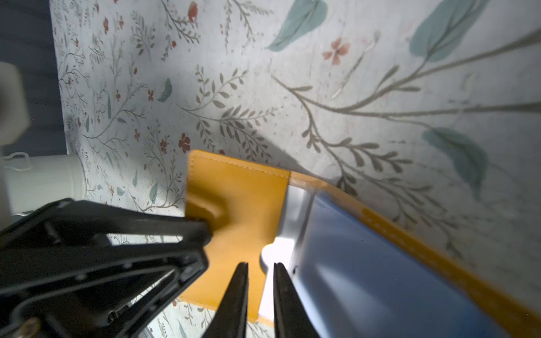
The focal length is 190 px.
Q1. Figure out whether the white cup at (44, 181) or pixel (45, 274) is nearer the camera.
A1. Pixel (45, 274)

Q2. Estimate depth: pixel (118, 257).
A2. Around 80 millimeters

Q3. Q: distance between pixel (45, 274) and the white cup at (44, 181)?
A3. Around 398 millimeters

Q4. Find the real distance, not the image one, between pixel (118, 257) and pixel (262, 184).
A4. Around 71 millimeters

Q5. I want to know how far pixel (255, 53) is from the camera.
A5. Around 113 millimeters

